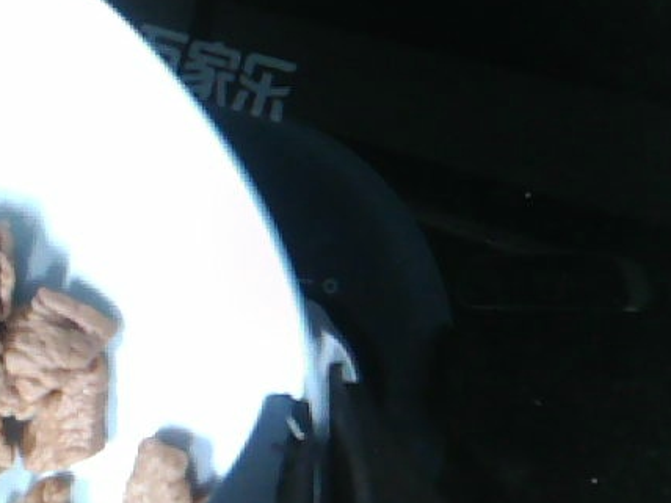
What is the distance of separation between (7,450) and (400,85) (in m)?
0.11

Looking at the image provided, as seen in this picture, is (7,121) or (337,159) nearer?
(7,121)

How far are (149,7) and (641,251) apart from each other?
131 millimetres

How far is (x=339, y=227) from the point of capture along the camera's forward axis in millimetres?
169

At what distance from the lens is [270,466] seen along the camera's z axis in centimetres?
9.0

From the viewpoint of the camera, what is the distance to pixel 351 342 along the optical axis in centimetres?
17.6

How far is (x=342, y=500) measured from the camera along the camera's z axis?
86 mm

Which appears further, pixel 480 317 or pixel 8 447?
pixel 480 317

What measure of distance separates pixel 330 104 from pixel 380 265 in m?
0.04

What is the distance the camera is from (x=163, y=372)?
0.432 ft

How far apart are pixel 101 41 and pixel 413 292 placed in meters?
0.09

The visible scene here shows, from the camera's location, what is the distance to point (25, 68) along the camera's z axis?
0.12 m

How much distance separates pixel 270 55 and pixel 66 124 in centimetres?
7.2

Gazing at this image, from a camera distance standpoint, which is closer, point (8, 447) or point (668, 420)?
point (8, 447)

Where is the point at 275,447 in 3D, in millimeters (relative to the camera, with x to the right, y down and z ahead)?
(-7, 24, 94)

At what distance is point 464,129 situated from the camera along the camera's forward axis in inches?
6.86

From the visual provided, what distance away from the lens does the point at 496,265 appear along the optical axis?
0.562 ft

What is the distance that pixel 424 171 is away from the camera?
17.6 centimetres

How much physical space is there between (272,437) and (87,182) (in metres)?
0.06

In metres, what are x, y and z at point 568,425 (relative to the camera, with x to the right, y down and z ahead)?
(0.049, 0.036, 0.165)

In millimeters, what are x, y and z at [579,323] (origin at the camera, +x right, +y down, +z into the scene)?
(51, 15, 166)
